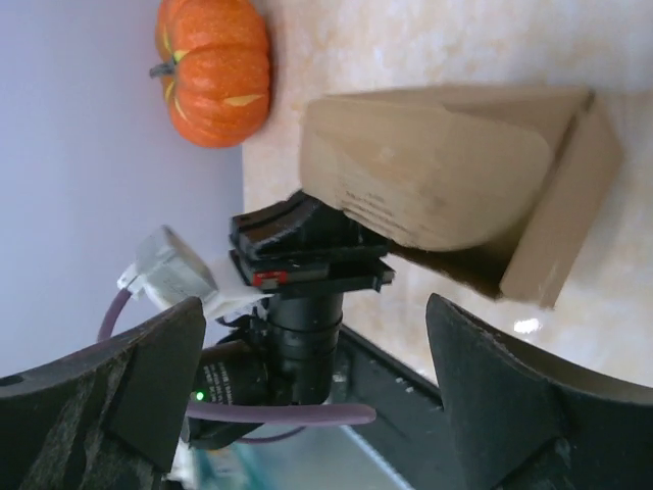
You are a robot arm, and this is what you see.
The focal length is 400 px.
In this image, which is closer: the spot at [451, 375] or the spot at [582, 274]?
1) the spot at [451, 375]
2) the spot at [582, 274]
1
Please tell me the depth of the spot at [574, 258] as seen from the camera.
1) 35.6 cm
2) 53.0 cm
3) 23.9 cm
3
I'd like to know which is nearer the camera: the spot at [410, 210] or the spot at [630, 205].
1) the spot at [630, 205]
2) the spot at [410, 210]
2
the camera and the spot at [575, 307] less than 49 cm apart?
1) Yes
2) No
1
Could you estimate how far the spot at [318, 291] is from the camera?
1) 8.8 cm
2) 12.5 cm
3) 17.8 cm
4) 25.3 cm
4
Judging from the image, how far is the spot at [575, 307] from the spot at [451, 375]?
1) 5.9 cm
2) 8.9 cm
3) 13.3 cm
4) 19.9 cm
4
